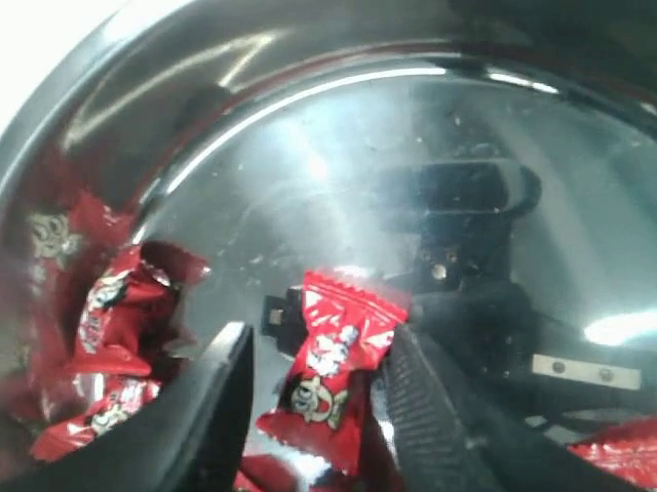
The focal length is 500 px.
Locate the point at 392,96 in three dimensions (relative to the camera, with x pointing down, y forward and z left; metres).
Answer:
(-0.032, 0.128, -0.017)

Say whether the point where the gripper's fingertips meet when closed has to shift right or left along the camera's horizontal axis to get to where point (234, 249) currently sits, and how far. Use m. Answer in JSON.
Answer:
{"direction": "left", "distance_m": 0.025}

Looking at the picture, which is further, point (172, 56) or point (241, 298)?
point (241, 298)

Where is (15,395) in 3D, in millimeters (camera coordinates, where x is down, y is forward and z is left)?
(46, 137, 83)

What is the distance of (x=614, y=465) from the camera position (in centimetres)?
11.1

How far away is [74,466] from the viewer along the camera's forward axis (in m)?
0.062

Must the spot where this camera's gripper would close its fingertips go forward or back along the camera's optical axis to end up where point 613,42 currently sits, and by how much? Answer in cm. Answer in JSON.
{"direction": "back", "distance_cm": 2.1}

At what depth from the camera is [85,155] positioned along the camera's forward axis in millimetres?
121

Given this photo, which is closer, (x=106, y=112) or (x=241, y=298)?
(x=106, y=112)

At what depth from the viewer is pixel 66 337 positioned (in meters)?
0.140

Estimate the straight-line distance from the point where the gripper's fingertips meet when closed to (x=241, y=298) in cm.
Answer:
3.4

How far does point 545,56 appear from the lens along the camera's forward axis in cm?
11.0

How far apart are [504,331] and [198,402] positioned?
7.7 cm

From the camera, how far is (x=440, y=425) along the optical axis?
3.12 inches

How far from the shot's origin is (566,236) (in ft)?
0.394

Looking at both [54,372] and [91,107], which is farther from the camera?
[54,372]

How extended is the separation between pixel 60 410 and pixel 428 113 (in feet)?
0.415

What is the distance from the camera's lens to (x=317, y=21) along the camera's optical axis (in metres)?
0.108

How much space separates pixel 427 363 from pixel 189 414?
4.3 cm

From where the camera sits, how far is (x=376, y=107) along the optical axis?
0.424ft

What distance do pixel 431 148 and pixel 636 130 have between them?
0.147 feet

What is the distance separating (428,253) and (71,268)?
0.094m

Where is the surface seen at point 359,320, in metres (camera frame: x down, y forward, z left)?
(0.023, 0.122, -0.008)

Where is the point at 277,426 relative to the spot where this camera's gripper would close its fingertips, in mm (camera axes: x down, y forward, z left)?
(16, 0, 11)

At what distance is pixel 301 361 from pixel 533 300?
5.7 centimetres
